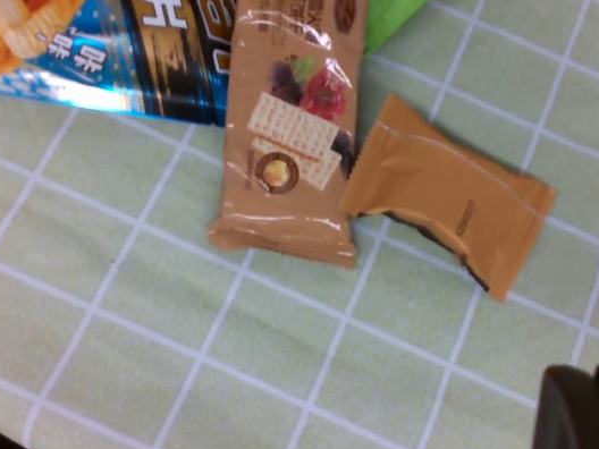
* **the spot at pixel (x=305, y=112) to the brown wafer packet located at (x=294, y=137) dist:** 1.1 cm
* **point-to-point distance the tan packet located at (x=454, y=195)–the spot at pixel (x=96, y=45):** 15.3 cm
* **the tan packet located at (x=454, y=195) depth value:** 27.5 cm
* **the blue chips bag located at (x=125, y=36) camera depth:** 27.6 cm
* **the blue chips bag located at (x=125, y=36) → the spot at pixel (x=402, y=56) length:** 12.2 cm
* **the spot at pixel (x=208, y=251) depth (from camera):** 28.1 cm
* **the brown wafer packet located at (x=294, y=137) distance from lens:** 27.7 cm
